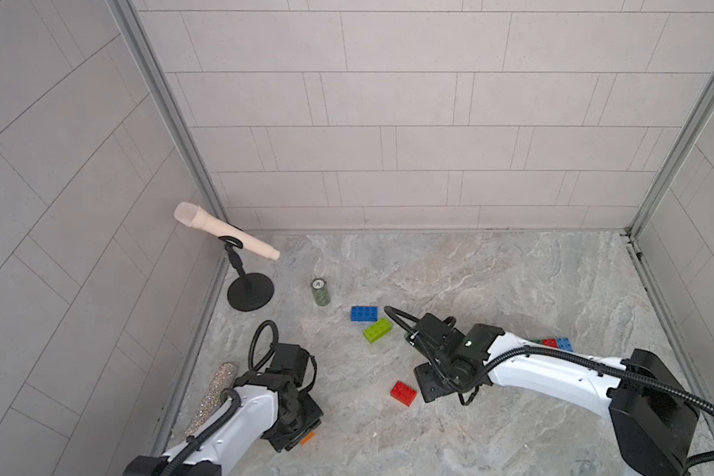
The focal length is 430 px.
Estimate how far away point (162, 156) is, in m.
0.948
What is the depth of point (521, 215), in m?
1.218
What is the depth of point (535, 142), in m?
1.035
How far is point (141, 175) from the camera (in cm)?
87.9
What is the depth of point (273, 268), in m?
1.129
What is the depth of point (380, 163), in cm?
108.4
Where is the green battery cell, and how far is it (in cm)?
(319, 287), 101.1 cm
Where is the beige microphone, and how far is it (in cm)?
(192, 214), 84.3 cm
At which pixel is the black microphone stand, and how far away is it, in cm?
(250, 292), 105.7 cm
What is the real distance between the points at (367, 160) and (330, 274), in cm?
30.7
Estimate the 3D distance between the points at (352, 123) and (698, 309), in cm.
91.2
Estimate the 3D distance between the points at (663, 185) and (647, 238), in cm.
16.5
